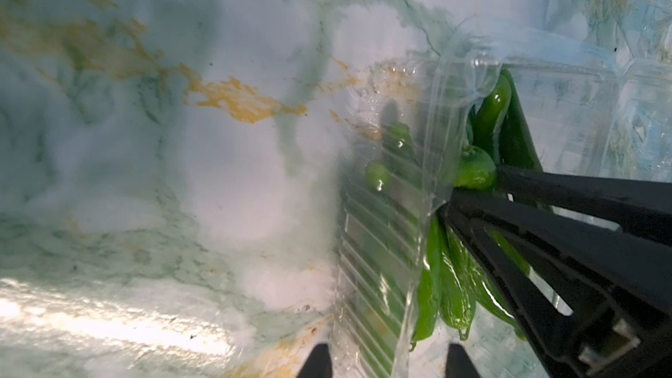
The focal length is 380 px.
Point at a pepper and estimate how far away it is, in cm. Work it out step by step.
Position in the image: (429, 293)
Opposite edges: (424, 339), (438, 219)
Apparent size = sqrt((438 - 424)**2 + (339 - 219)**2) = 121 px
True size ~ 5.5 cm
Depth = focal length * true size / apparent size = 380 * 5.5 / 121 = 17.3 cm
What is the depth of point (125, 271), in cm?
11.1
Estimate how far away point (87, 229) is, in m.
0.102
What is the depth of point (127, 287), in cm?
11.3
